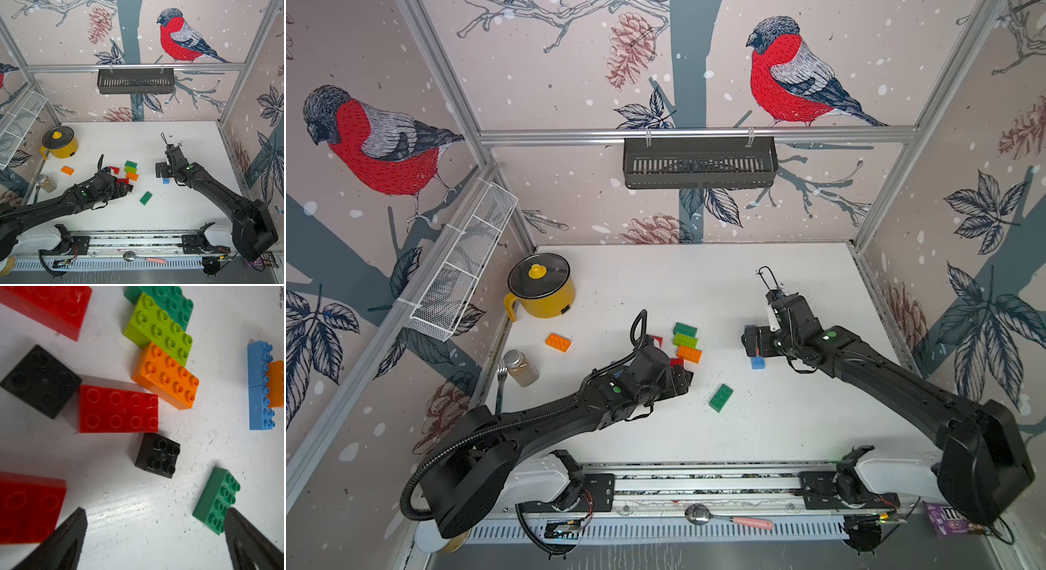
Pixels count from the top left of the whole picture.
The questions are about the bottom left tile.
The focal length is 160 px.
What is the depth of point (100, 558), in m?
0.13
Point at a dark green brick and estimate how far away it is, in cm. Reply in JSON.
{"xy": [216, 499], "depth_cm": 18.1}
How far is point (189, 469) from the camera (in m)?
0.19
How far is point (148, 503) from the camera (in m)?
0.16
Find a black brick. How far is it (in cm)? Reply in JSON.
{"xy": [158, 455], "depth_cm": 13.9}
